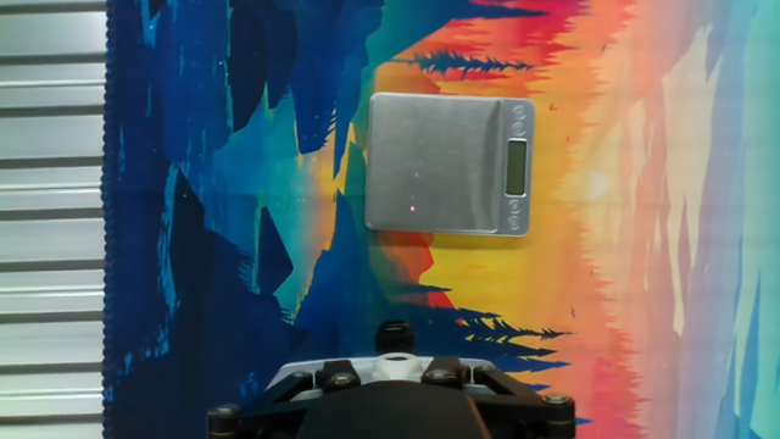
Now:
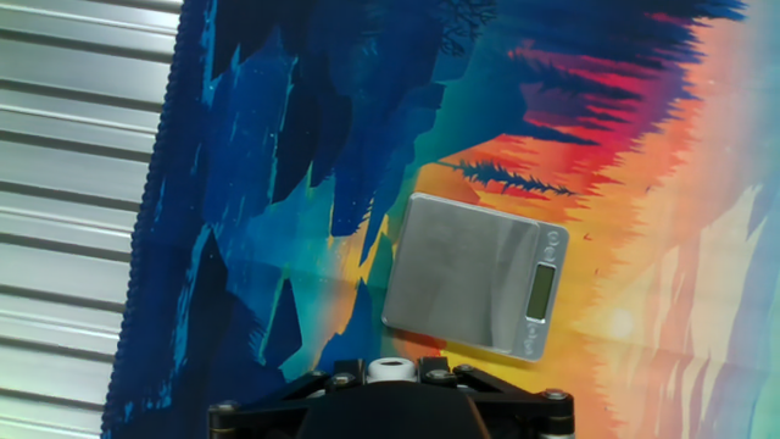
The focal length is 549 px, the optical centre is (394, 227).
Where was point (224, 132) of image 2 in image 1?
[172, 68]
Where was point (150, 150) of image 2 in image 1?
[101, 101]
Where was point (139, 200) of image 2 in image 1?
[100, 153]
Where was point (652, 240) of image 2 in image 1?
[616, 99]
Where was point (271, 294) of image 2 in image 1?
[251, 224]
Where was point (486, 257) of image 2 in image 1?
[457, 144]
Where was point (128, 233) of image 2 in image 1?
[96, 188]
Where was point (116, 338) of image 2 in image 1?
[101, 294]
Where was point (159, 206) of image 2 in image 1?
[121, 155]
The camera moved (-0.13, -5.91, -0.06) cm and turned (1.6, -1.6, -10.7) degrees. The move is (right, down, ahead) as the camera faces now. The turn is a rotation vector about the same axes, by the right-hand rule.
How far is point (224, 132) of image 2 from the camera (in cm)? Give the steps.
Same point in image 1: (172, 68)
Lens distortion: small
Corrected for the turn = (172, 68) rotated by (-1.6, 1.6, 10.7) degrees = (223, 50)
Shift in y = 50 − 132 = -82 px
Pixels from centre = 50 − 227 = -177 px
Depth = (focal length × move down − pixels from centre × move ahead) / shift = (549 × (-5.91) − (-177) × (-0.06)) / (-82) = (-3244.59 − 10.62) / (-82) = -3255.21 / (-82) = 39.7 cm
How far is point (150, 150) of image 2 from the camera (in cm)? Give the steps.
Same point in image 1: (101, 101)
Lens distortion: small
Corrected for the turn = (101, 101) rotated by (-1.6, 1.6, 10.7) degrees = (149, 69)
Shift in y = 69 − 150 = -81 px
Pixels from centre = 69 − 227 = -158 px
Depth = (focal length × move down − pixels from centre × move ahead) / shift = (549 × (-5.91) − (-158) × (-0.06)) / (-81) = (-3244.59 − 9.48) / (-81) = -3254.07 / (-81) = 40.2 cm
